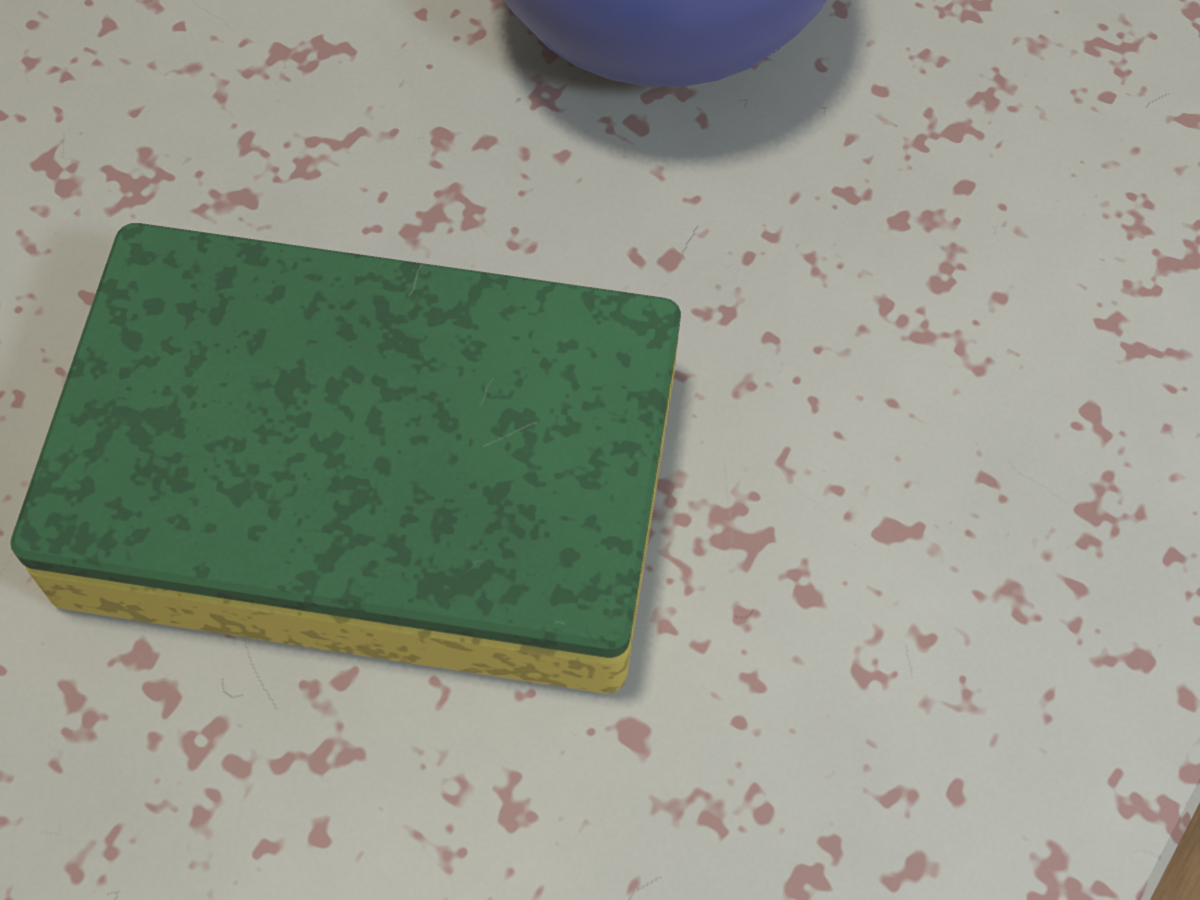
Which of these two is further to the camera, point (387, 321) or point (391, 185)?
point (391, 185)

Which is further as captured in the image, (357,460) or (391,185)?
(391,185)

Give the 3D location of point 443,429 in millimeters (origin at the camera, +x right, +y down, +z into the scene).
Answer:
(-25, -3, 269)

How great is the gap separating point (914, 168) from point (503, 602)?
0.128 meters

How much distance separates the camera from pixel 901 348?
0.305 meters

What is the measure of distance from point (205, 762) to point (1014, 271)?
0.558 ft

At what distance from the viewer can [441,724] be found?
272 mm

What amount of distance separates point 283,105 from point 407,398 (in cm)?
8.8

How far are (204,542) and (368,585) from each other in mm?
27

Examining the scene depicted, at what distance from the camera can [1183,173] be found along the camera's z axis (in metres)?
0.324

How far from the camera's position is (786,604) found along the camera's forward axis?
0.282m

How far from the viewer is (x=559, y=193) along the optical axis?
0.319 metres

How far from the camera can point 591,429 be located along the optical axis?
0.883ft

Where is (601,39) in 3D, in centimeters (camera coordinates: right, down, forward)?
(0.0, -7.2, 29.3)

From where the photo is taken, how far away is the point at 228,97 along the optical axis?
12.93 inches

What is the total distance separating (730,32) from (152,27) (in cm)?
12.2

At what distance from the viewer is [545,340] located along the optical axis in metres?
0.277

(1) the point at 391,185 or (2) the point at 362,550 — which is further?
(1) the point at 391,185

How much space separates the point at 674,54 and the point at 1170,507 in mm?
118

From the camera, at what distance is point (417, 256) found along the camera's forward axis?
0.312m

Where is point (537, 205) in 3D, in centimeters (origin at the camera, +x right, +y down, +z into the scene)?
(-1.2, -4.7, 31.8)
